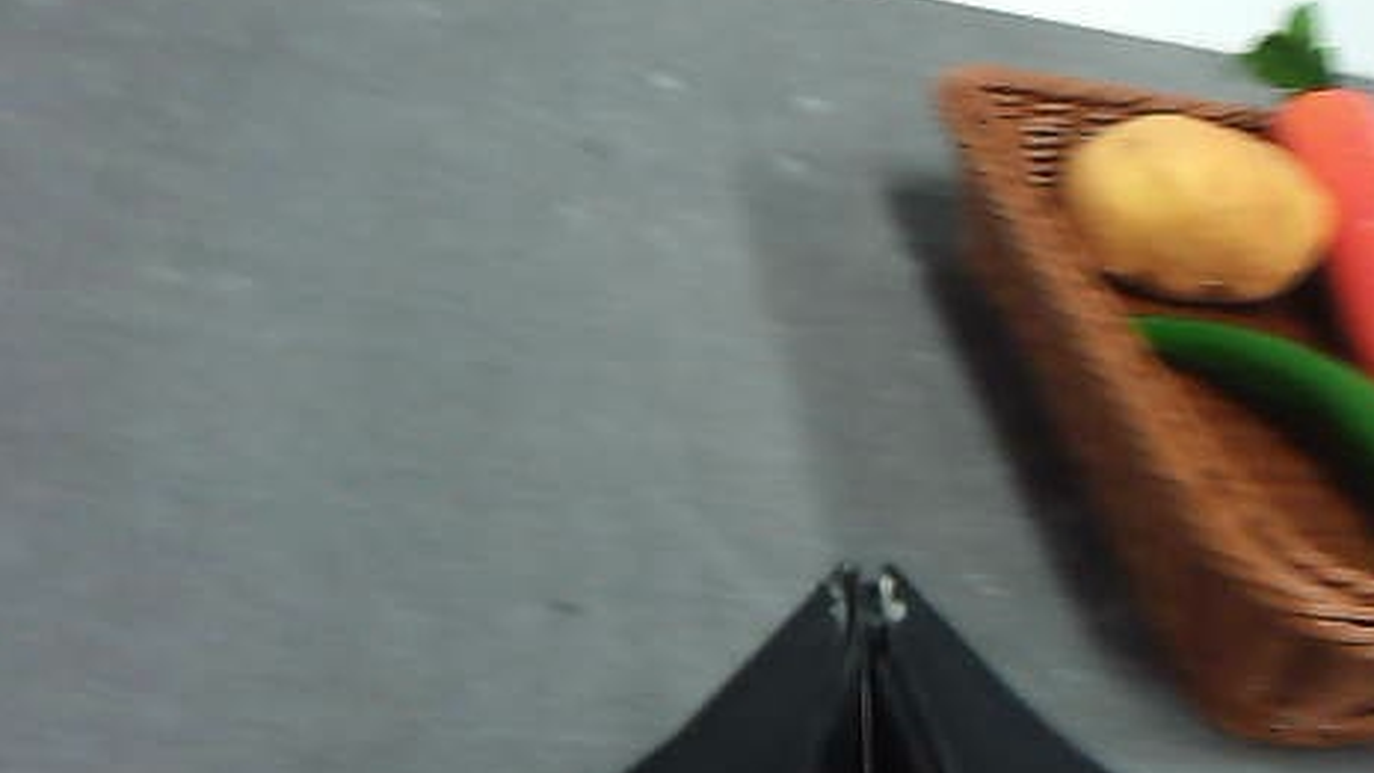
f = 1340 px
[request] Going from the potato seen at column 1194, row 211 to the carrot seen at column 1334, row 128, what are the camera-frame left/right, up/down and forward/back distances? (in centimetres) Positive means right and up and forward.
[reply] +6.0, +3.4, +4.1
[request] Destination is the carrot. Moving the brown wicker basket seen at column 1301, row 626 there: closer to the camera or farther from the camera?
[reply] farther
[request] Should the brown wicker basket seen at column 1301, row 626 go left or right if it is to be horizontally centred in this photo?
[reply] left
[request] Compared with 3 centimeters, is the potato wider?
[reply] yes
